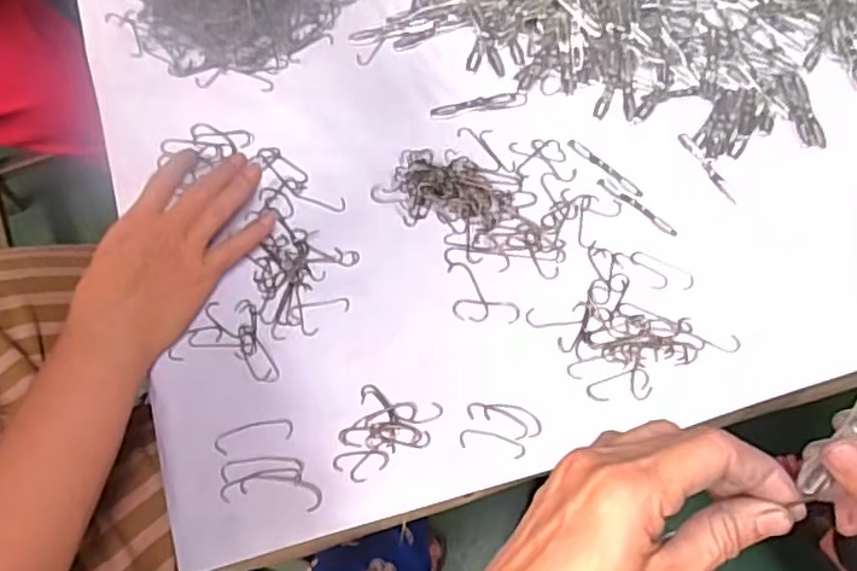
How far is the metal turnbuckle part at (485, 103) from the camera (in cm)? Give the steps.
Endpoints: (430, 112), (527, 97)
Real size ≈ 7.7 cm
Size in pixels = √((527 − 430)² + (112 − 97)²) = 98 px
Focal length ≈ 700 px
Depth = focal length × real size / size in pixels = 700 × 7.7 / 98 = 55.0 cm
